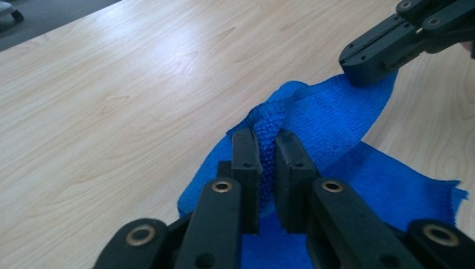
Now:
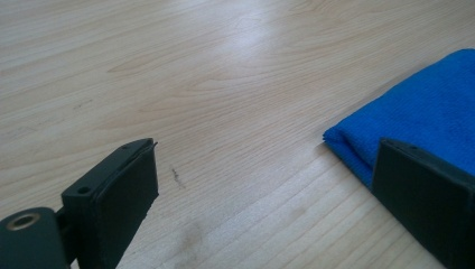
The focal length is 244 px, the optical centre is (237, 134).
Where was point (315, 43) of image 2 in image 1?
[183, 110]
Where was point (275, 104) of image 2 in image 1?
[141, 195]
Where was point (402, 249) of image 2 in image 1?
out of view
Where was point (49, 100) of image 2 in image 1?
out of view
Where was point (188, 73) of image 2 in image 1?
[49, 182]
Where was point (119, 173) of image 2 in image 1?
on the gripper
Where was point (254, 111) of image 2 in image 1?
[120, 210]
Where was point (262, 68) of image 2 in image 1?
[129, 155]
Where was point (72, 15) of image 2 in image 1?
out of view
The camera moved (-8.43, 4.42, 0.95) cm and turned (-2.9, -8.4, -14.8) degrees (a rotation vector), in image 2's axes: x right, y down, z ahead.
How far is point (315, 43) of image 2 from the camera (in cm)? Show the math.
In image 1: (183, 110)
Lens distortion: small
Without the rotation = (183, 110) rotated by (2.9, 8.4, 14.8) degrees = (228, 90)
Shift in x = 228 − 315 = -87 px
Pixels from centre = 228 − 237 = -9 px
Depth = (focal length × move right − pixels from centre × move ahead) / shift = (244 × (-8.43) − (-9) × 0.95) / (-87) = (-2056.92 − (-8.55)) / (-87) = -2048.37 / (-87) = 23.5 cm
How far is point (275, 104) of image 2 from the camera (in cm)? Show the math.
In image 1: (141, 195)
Lens distortion: small
Without the rotation = (141, 195) rotated by (2.9, 8.4, 14.8) degrees = (171, 159)
Shift in x = 171 − 275 = -104 px
Pixels from centre = 171 − 237 = -66 px
Depth = (focal length × move right − pixels from centre × move ahead) / shift = (244 × (-8.43) − (-66) × 0.95) / (-104) = (-2056.92 − (-62.7)) / (-104) = -1994.22 / (-104) = 19.2 cm
